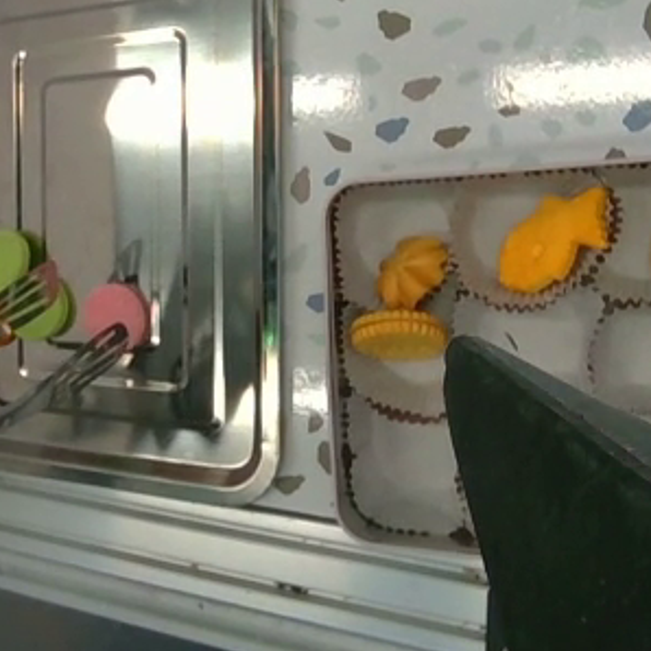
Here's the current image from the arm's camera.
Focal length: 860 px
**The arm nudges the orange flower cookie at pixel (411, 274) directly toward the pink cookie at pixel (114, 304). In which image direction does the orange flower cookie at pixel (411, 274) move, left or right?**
left

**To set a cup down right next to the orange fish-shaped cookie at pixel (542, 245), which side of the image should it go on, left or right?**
right

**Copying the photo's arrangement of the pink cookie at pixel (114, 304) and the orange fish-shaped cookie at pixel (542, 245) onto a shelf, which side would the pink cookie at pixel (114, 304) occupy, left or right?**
left

